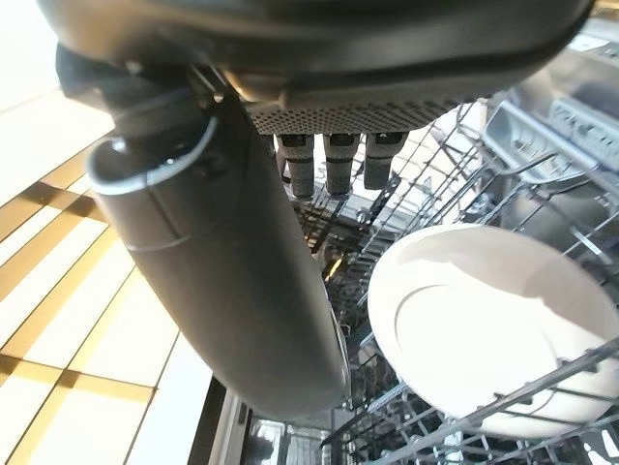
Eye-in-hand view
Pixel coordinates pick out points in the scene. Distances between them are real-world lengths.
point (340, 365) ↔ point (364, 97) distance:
7.1 centimeters
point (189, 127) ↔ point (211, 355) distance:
5.0 centimeters
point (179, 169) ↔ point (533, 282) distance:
25.8 centimeters
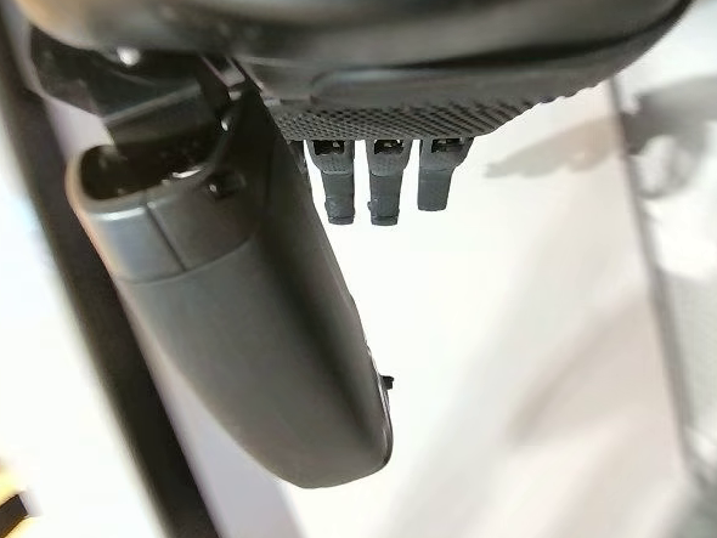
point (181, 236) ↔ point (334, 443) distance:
4.9 centimeters
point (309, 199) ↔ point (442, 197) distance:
13.0 centimeters
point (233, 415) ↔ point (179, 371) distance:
1.3 centimeters
